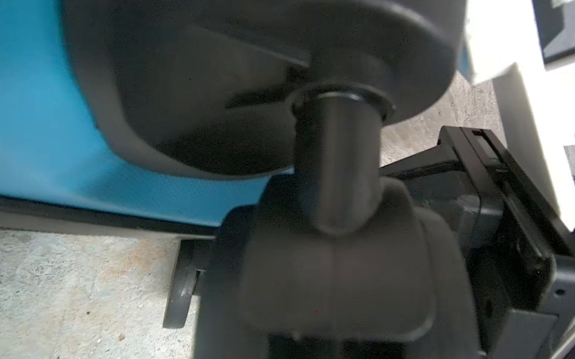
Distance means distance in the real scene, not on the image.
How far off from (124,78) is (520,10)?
112 millimetres

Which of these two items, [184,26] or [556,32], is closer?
[184,26]

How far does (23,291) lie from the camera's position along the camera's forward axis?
222mm

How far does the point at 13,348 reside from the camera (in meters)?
0.22

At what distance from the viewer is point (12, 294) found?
0.722 ft

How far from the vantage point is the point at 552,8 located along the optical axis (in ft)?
0.31

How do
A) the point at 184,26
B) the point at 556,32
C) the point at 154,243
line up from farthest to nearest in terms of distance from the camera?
the point at 154,243 > the point at 556,32 > the point at 184,26

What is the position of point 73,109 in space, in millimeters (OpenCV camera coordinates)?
(-41, -13, 69)

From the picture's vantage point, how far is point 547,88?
0.335 feet

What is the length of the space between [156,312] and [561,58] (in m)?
0.26

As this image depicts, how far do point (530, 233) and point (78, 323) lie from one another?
0.25 meters

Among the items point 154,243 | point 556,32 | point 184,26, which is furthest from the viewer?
point 154,243

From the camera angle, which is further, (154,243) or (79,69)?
(154,243)

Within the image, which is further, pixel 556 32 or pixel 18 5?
pixel 556 32

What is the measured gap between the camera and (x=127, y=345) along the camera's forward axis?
23.6 centimetres

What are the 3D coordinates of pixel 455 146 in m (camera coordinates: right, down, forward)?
(0.080, -0.014, 0.150)

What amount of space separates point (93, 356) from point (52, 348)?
22mm

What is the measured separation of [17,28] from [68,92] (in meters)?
0.01

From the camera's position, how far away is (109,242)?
237mm

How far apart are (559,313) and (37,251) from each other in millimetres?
272

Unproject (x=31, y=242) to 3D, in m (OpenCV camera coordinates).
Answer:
(-0.153, 0.034, 0.225)

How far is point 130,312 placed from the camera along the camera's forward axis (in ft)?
0.78

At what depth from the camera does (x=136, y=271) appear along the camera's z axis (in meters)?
0.24
